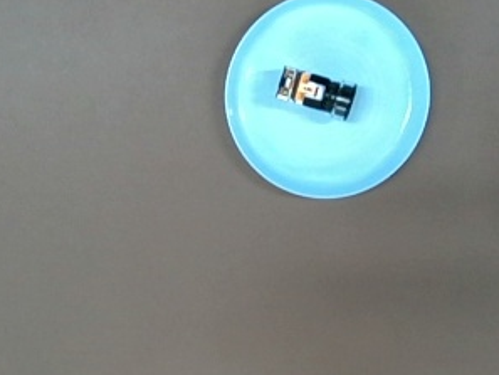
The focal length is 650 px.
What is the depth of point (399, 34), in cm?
58.3
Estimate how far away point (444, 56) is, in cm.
59.9
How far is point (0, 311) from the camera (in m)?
0.644
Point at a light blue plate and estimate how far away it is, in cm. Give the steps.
Position in the image: (336, 34)
Edges: (225, 95), (429, 95)
Apparent span = 429 - 225 = 204 px
Physical span ~ 18.5 cm
Depth = focal length * physical span / apparent span = 650 * 18.5 / 204 = 58.9 cm
